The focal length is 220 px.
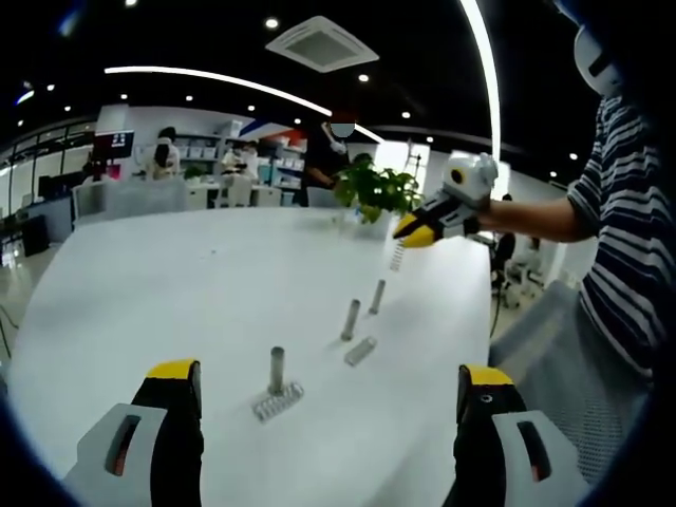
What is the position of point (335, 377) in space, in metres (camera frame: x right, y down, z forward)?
(0.001, 0.127, 0.223)

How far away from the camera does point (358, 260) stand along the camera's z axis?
623 mm

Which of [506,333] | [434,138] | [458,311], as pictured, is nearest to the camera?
[506,333]

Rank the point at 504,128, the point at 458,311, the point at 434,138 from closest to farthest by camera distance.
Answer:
the point at 458,311
the point at 504,128
the point at 434,138

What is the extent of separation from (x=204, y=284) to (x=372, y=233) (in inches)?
27.61

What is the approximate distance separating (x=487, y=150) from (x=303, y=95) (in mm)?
4062

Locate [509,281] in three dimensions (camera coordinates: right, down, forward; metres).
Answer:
(2.559, 0.277, 2.529)

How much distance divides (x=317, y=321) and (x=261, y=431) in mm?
190

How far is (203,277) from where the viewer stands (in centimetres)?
37.3

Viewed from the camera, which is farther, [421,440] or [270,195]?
[270,195]

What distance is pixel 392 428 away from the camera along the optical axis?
0.543ft

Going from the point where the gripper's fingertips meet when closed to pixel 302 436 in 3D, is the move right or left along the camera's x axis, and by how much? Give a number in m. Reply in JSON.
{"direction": "left", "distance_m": 0.031}

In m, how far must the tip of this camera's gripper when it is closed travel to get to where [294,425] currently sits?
0.103

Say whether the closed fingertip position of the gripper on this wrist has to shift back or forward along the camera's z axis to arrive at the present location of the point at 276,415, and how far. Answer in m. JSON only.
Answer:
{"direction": "forward", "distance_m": 0.048}

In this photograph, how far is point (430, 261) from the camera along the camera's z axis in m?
0.752

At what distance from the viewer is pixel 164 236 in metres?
0.540

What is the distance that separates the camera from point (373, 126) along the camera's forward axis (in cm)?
442.0

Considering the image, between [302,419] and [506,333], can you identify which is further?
[506,333]

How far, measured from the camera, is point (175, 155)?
168.8 centimetres

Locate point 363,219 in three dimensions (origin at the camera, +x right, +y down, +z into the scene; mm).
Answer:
(116, -172, 870)

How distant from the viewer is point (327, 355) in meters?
0.257

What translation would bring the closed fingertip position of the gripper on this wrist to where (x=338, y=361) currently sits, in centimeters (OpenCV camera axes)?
(0.1, 6.0, 13.4)

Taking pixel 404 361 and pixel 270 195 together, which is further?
pixel 270 195

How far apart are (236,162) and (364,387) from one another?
4.238 metres

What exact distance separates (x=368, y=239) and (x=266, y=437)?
0.816 metres

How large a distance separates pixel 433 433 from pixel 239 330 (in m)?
0.261

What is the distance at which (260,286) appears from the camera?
0.387 metres
